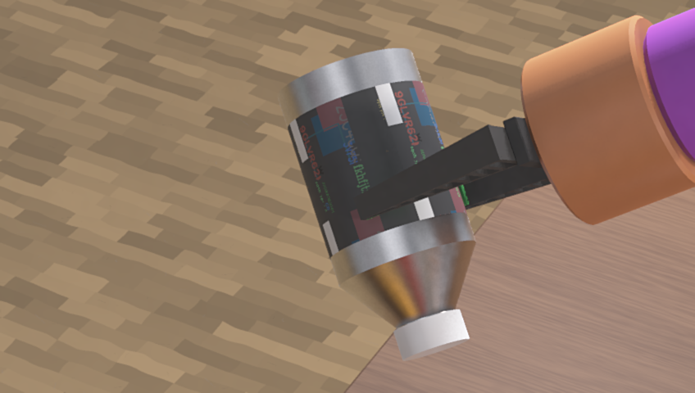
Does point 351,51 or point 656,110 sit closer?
point 656,110

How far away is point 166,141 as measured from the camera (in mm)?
2321

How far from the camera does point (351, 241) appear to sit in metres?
0.907

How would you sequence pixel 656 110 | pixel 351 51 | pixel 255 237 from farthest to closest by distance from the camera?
1. pixel 351 51
2. pixel 255 237
3. pixel 656 110

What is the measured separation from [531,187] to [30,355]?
115.3cm

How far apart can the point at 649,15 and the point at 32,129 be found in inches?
29.04

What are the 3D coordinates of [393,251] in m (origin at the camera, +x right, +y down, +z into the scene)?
(0.019, 0.023, 0.899)

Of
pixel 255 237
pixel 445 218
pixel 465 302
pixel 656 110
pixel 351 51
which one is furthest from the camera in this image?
pixel 351 51

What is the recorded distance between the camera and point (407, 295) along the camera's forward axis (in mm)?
906

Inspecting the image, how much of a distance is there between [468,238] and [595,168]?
7.7 cm

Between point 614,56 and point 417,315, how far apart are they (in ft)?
0.463

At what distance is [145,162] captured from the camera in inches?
90.13

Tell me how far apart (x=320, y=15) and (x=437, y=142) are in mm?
1619

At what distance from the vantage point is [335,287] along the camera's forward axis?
2.121 meters

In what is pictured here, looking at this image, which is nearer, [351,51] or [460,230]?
[460,230]

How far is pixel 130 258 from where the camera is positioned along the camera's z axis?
2157 mm

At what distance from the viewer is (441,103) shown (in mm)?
2383

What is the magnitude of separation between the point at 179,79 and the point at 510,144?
158.1 cm

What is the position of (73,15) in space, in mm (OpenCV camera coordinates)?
(-321, -212, 2525)

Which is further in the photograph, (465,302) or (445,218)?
(465,302)

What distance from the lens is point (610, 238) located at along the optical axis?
3.720 ft

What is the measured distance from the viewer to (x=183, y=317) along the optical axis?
2.083 meters

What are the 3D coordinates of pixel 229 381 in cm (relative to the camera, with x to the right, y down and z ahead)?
(-11.0, 17.3, 200.8)
